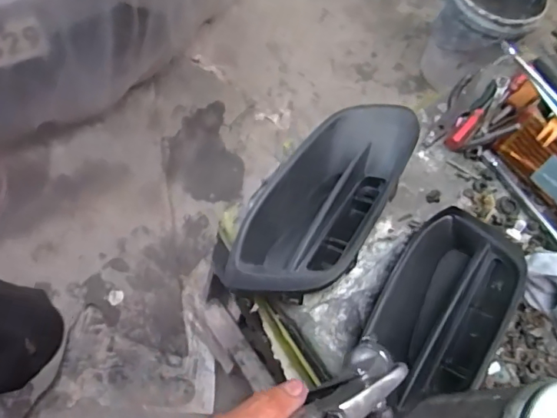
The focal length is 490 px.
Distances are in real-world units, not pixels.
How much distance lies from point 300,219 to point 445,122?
11.11 inches

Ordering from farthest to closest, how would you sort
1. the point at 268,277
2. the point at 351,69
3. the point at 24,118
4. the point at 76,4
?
the point at 351,69 → the point at 24,118 → the point at 76,4 → the point at 268,277

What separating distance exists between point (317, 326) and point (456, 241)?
0.198 m

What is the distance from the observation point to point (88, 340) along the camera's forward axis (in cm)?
127.7

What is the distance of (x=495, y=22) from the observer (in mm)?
1469

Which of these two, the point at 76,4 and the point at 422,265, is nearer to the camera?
the point at 422,265

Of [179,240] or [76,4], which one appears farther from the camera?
[179,240]

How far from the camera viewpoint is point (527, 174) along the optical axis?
0.672 m

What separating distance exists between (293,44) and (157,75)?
52.9 centimetres

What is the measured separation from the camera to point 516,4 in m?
1.593

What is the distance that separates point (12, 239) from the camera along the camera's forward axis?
52.41 inches

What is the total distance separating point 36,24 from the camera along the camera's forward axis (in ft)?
3.704

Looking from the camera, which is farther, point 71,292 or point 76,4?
point 71,292

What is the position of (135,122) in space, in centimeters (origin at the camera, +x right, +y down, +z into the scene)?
(-46.1, -27.9, 159.1)

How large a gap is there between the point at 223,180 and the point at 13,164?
607mm

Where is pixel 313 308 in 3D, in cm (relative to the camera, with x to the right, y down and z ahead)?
(4.1, 11.4, 56.5)

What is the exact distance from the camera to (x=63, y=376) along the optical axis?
122.0 centimetres

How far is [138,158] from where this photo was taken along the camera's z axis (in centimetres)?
149.0

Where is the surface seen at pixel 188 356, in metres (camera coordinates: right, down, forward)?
(-0.236, 0.387, 1.297)

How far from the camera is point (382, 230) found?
0.632 m

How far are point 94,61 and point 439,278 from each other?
41.74 inches

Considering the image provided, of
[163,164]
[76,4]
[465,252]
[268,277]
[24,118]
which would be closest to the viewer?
[268,277]

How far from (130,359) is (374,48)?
1360 millimetres
